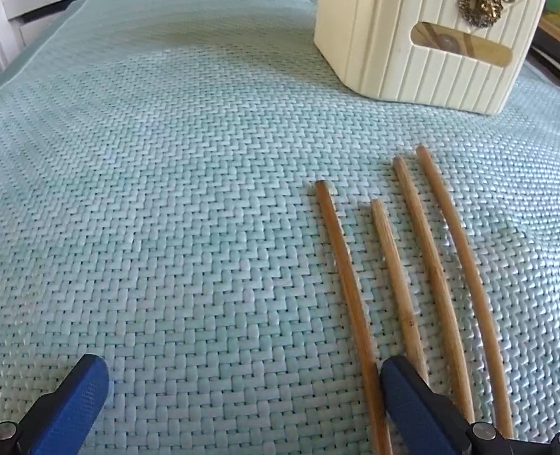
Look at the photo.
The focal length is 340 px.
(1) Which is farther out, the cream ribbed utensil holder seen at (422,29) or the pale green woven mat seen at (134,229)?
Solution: The cream ribbed utensil holder is farther.
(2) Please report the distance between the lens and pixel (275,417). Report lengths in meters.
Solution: Pixel (275,417) sits about 0.100 meters away.
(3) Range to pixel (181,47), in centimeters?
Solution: 27.2 centimeters.
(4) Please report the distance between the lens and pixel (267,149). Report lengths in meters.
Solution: The depth is 0.183 meters.
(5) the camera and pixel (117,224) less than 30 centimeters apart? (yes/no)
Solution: yes
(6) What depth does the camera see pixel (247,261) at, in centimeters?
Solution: Roughly 13.8 centimeters.
